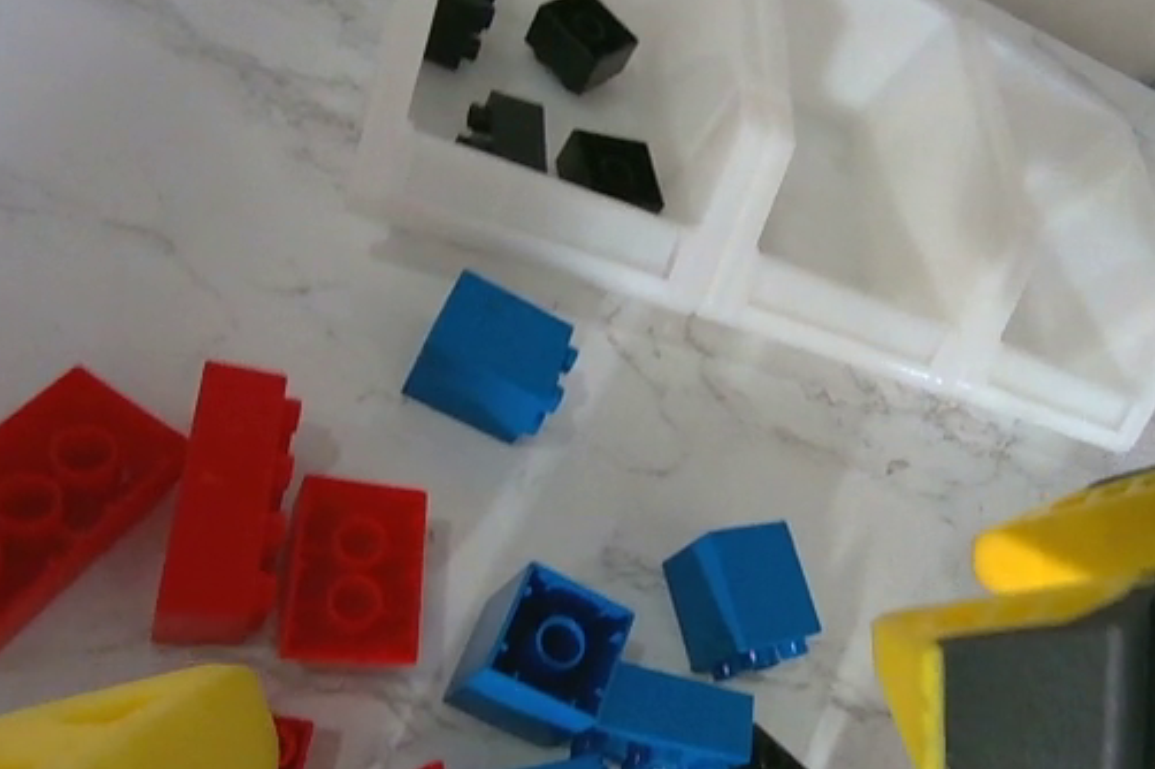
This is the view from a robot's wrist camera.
If the red lego at pixel (77, 466) is dragged toward the blue lego at pixel (495, 355), which side of the red lego at pixel (77, 466) leads, left or right?
right
If the arm slides the red lego at pixel (77, 466) to the left in the image, does that move it toward or away from the blue lego at pixel (495, 355)?
away from
